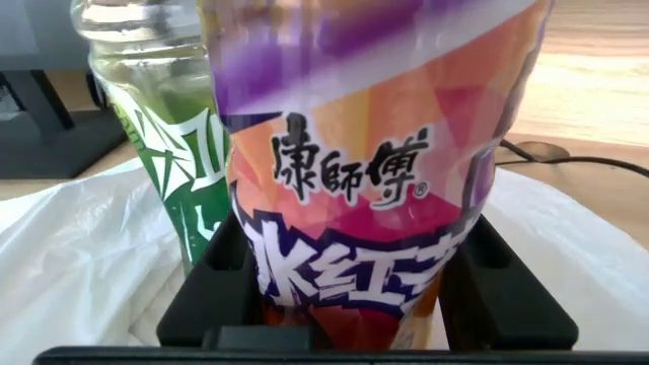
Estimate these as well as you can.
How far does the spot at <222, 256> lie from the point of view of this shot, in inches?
3.4
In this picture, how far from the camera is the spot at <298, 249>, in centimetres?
6.4
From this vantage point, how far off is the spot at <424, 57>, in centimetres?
4.6
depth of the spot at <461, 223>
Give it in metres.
0.065
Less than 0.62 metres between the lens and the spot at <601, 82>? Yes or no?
Yes
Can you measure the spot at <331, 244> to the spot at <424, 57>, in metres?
0.036
